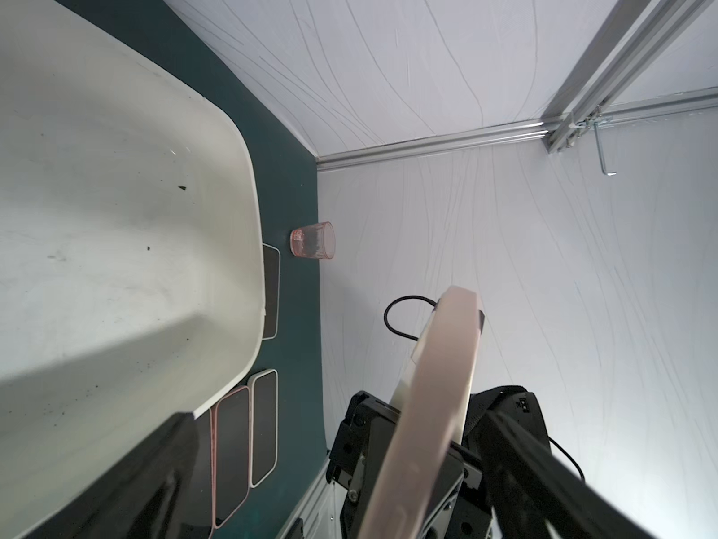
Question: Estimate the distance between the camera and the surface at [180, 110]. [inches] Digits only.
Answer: 10.9

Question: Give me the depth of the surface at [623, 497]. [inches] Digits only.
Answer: 25.3

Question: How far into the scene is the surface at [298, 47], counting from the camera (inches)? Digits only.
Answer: 17.1

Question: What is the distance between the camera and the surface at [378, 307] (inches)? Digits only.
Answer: 30.6

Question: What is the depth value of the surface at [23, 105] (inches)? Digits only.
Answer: 7.9

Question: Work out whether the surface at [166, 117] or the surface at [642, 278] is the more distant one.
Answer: surface at [642, 278]

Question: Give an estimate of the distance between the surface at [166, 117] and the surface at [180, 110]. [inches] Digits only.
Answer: 0.7

